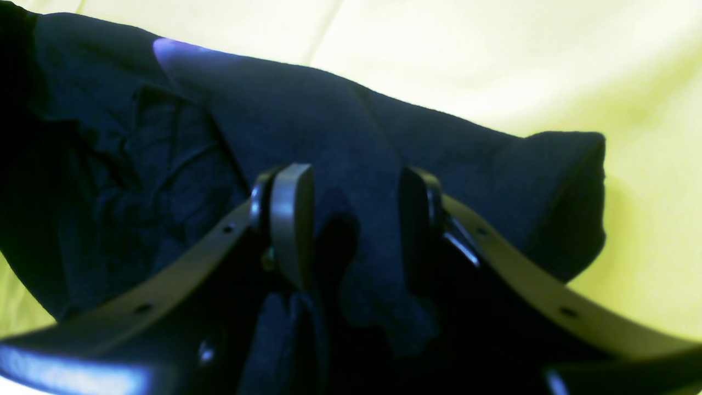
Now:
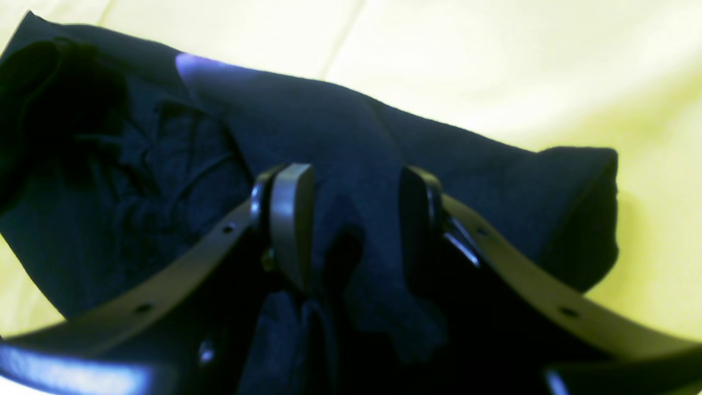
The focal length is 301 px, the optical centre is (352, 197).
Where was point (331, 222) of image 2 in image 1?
[313, 210]
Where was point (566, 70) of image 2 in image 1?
[555, 54]
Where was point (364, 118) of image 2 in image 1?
[347, 103]
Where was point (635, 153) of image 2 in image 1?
[623, 137]
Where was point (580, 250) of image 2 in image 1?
[566, 235]
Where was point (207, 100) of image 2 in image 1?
[185, 86]
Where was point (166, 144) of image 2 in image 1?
[143, 131]
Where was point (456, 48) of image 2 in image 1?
[443, 32]
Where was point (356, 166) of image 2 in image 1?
[338, 152]
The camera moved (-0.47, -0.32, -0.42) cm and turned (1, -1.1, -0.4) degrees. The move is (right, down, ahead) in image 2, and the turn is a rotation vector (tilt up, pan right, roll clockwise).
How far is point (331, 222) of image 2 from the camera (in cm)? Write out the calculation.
In image 1: (313, 210)
Lens distortion: small
Without the rotation = (313, 210) rotated by (-1, 1.1, 0.4) degrees = (319, 215)
Shift in x = 319 - 331 = -12 px
Pixels from centre = 319 - 352 = -33 px
Depth = (focal length * move right - pixels from centre * move ahead) / shift = (301 * (-0.47) - (-33) * (-0.42)) / (-12) = (-141.47 - 13.86) / (-12) = -155.33 / (-12) = 12.9 cm
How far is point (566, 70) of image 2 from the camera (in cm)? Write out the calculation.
In image 1: (555, 54)
Lens distortion: small
Without the rotation = (555, 54) rotated by (-1, 1.1, 0.4) degrees = (563, 60)
Shift in y = 60 - 70 = -10 px
Pixels from centre = 60 - 197 = -137 px
Depth = (focal length * move down - pixels from centre * move ahead) / shift = (301 * (-0.32) - (-137) * (-0.42)) / (-10) = (-96.32 - 57.54) / (-10) = -153.86 / (-10) = 15.4 cm
